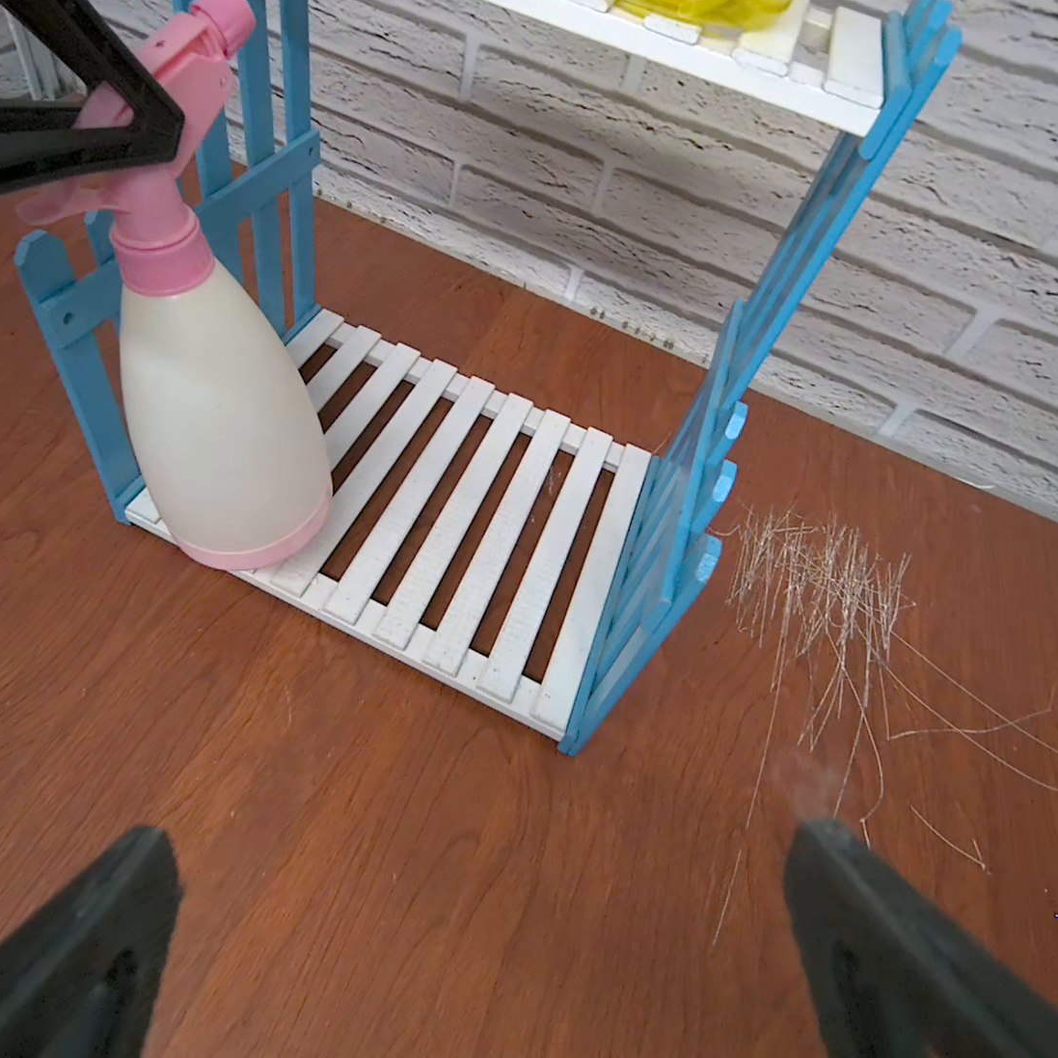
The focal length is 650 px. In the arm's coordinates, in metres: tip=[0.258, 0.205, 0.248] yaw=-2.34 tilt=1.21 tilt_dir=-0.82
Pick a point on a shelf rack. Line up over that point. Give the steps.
Shelf rack: at (851, 70)
Where the gripper would land: (408, 1039)
Gap right in the picture: about 0.119 m
Gap up in the picture: about 0.226 m
Picture right, in the arm's axes = (cos(yaw), sin(yaw)) = (cos(-2.34), sin(-2.34)) = (-0.696, -0.718)
Picture up, in the arm's axes = (-sin(yaw), cos(yaw)) = (0.718, -0.696)
Move = gap right * picture right + gap up * picture up = 0.119 * (-0.696, -0.718) + 0.226 * (0.718, -0.696) = (0.079, -0.243) m
Goal = tip + move = (0.258, 0.205) + (0.079, -0.243) = (0.337, -0.038) m
Distance to move = sqrt(0.079^2 + (-0.243)^2) = 0.256 m
Already lined up (within 0.02 m)? 0.256 >= 0.02, so no
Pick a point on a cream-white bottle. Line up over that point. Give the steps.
Cream-white bottle: at (214, 395)
Where the gripper would land: (408, 1039)
Gap right in the picture: about -0.110 m
Gap up in the picture: about 0.194 m
Picture right, in the arm's axes = (cos(yaw), sin(yaw)) = (cos(-2.34), sin(-2.34)) = (-0.696, -0.718)
Picture up, in the arm's axes = (-sin(yaw), cos(yaw)) = (0.718, -0.696)
Move = gap right * picture right + gap up * picture up = -0.110 * (-0.696, -0.718) + 0.194 * (0.718, -0.696) = (0.216, -0.056) m
Goal = tip + move = (0.258, 0.205) + (0.216, -0.056) = (0.474, 0.149) m
Distance to move = sqrt(0.216^2 + (-0.056)^2) = 0.223 m
Already lined up (within 0.02 m)? 0.223 >= 0.02, so no
